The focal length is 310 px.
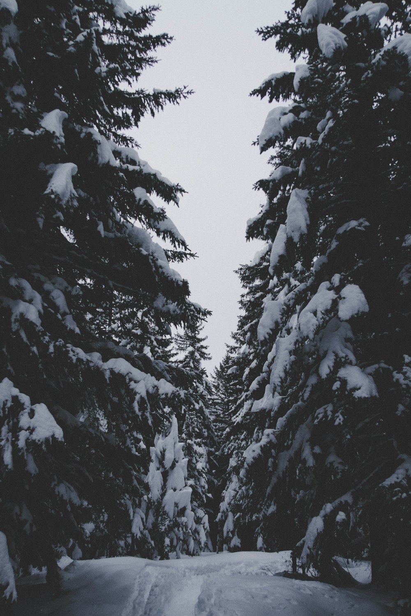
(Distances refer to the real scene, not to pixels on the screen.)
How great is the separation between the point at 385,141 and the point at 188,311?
4473mm

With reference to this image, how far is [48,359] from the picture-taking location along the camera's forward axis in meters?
3.73

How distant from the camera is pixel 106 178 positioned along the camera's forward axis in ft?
15.6

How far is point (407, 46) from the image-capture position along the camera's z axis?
13.5 feet

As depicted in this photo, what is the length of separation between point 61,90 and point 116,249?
10.7 feet

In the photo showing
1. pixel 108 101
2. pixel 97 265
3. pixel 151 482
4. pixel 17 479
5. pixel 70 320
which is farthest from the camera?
pixel 151 482

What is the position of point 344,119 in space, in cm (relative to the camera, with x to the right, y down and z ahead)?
(228, -309, 504)

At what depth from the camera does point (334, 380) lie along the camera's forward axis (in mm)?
4152

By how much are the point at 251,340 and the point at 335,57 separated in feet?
30.8

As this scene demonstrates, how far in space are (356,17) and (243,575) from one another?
31.1 feet

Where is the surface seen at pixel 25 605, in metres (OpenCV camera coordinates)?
(-2.09, 3.44, 3.56)

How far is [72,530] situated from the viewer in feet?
12.6

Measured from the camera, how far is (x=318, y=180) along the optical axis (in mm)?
5453

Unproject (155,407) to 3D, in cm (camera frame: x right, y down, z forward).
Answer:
(-73, 145, 448)

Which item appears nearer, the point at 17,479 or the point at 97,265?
the point at 17,479

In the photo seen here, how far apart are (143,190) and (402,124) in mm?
4201

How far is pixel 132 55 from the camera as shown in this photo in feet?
22.1

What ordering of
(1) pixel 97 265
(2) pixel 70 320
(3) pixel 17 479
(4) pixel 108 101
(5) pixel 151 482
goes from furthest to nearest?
(5) pixel 151 482 > (4) pixel 108 101 > (1) pixel 97 265 > (2) pixel 70 320 > (3) pixel 17 479

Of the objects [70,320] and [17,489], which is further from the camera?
[70,320]

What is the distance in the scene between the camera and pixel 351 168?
209 inches

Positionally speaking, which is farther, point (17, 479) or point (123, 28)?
point (123, 28)

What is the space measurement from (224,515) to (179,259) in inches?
535

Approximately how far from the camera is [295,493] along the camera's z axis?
15.5 feet
